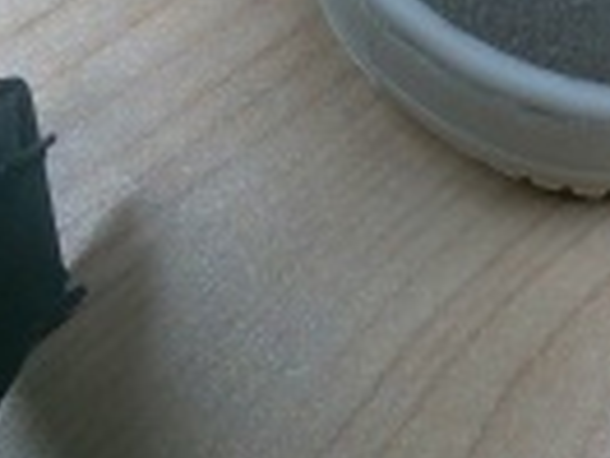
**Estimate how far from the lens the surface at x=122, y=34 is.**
About 11.0 cm.

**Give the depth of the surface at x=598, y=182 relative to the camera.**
About 9.0 cm.

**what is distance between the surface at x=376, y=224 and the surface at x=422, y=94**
About 1.5 cm.

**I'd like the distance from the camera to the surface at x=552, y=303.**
About 9.5 cm.

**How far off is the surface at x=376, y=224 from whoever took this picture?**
About 10.0 cm.

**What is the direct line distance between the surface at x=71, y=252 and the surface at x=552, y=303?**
About 4.7 cm.

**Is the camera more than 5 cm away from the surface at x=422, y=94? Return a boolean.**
True

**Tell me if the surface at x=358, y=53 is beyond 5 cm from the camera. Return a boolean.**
True

